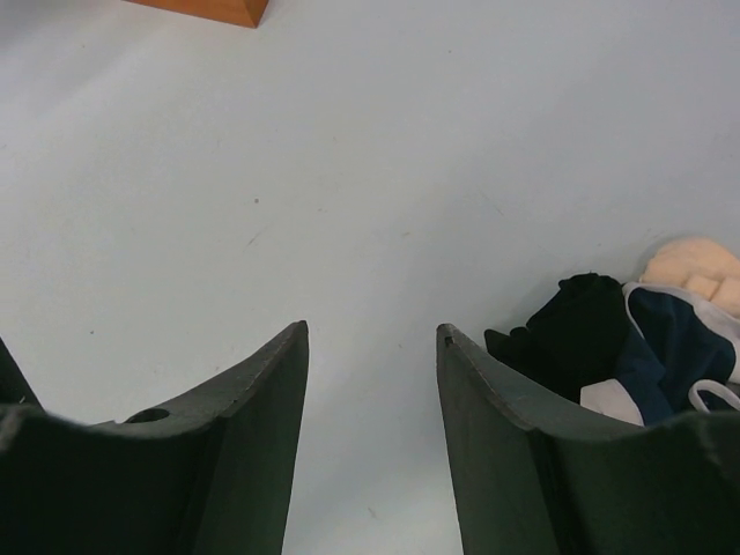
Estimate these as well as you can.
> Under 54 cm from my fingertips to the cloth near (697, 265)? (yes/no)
Yes.
